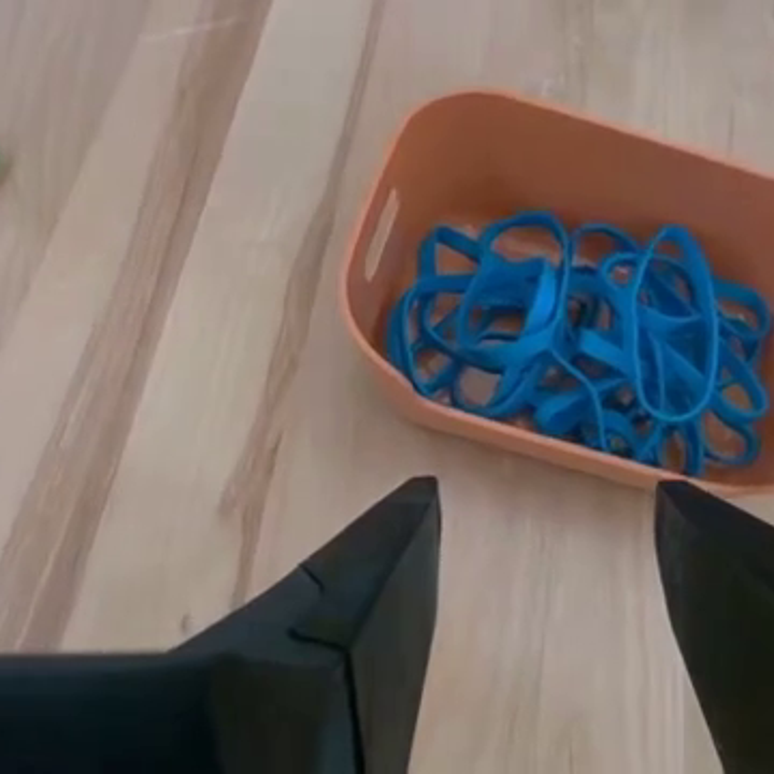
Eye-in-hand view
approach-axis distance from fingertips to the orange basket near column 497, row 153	15.2 cm
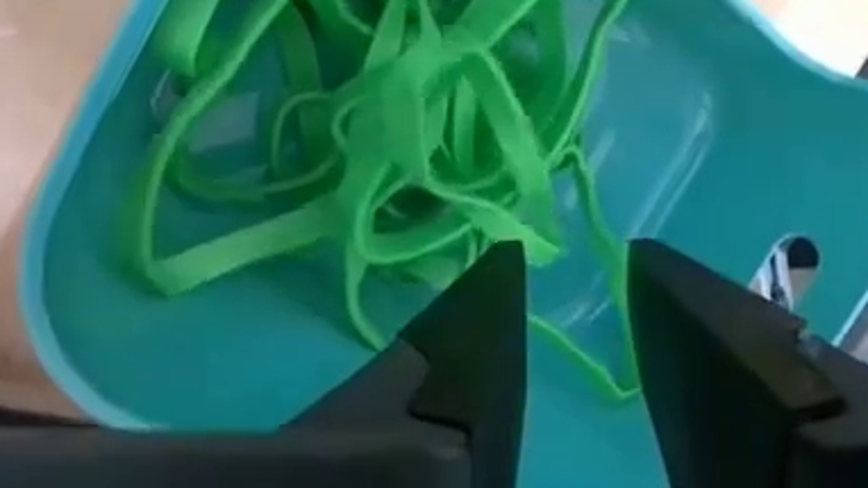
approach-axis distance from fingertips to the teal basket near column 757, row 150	8.2 cm
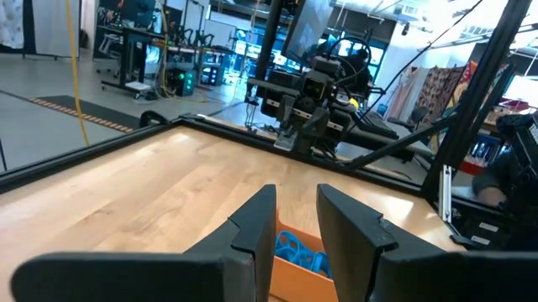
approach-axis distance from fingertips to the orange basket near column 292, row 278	12.5 cm
